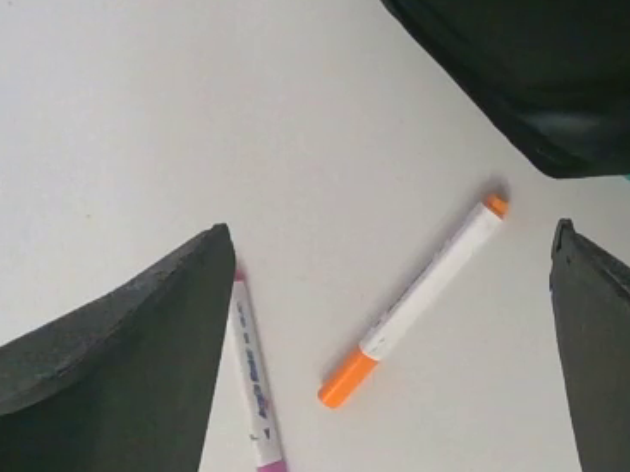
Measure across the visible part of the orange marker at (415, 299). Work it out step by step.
Actual span ≈ 12.3 cm
Endpoints: (324, 403), (503, 200)
Span in pixels = √((503 - 324)² + (403 - 200)²) = 271 px
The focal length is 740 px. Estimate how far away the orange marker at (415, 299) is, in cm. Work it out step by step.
Depth = focal length × actual span / span in pixels = 740 × 12.3 / 271 = 33.6 cm
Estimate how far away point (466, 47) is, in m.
0.31
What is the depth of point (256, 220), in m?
0.36
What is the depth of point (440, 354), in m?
0.33
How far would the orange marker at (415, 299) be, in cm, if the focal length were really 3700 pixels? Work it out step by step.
Depth = focal length × actual span / span in pixels = 3700 × 12.3 / 271 = 167.9 cm
